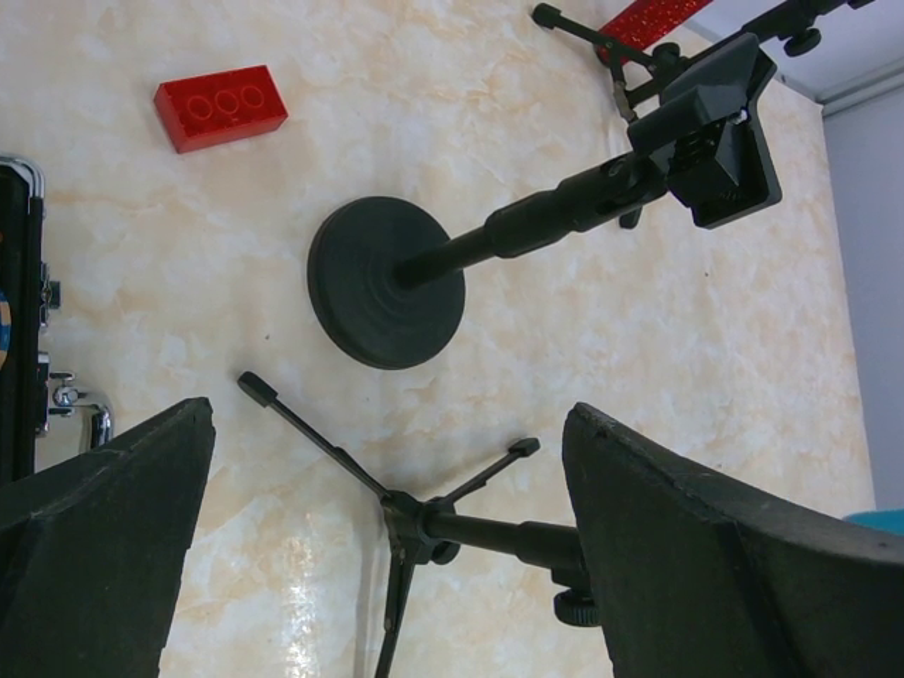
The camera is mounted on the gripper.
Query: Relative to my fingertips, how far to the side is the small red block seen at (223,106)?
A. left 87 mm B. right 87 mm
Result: A
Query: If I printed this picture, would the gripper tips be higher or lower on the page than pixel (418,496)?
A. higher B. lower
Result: A
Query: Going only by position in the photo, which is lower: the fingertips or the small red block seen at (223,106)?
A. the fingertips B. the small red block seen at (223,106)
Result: A
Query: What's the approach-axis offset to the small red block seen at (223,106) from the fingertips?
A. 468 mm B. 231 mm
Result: B
